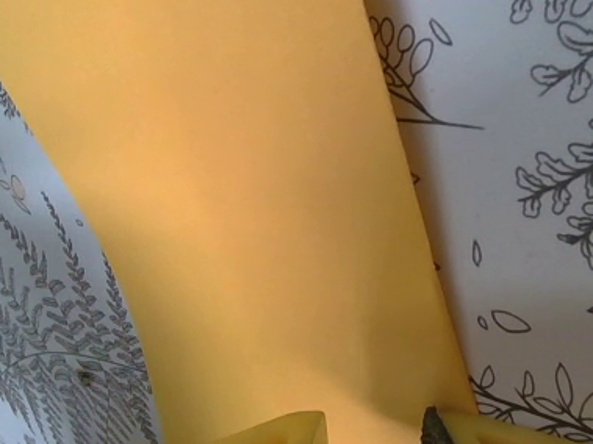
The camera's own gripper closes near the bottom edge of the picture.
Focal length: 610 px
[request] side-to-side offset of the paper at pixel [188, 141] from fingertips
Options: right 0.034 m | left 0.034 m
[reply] left 0.034 m
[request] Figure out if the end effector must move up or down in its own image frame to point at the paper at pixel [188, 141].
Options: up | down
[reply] up
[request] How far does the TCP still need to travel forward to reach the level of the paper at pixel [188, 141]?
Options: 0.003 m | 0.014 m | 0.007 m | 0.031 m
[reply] 0.031 m
